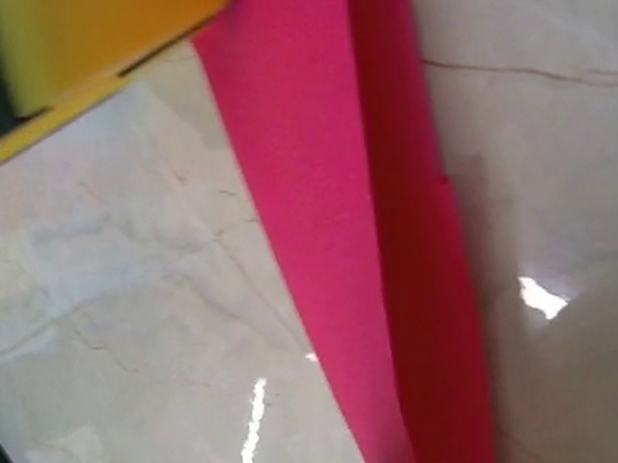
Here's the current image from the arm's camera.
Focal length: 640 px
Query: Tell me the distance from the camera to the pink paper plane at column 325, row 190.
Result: Roughly 9.6 cm from the viewpoint.
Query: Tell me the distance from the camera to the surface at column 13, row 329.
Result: Roughly 26.2 cm from the viewpoint.
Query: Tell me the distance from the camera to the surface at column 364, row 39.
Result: Roughly 8.4 cm from the viewpoint.
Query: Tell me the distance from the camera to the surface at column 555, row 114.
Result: Roughly 7.0 cm from the viewpoint.
